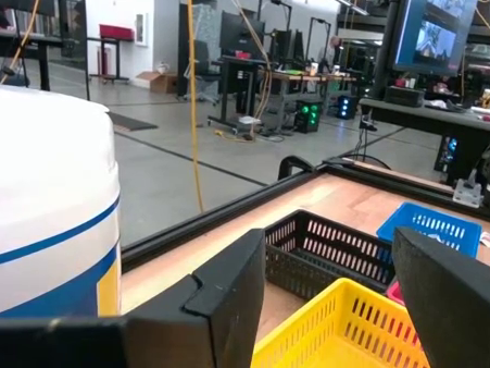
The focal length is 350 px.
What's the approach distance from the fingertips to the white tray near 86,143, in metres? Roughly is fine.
Not in frame
